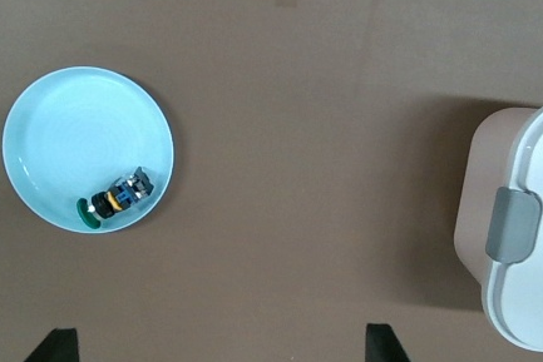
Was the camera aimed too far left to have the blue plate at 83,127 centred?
no
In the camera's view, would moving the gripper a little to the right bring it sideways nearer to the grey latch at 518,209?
yes
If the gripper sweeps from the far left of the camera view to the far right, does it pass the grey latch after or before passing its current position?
after
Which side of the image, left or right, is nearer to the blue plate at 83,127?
left
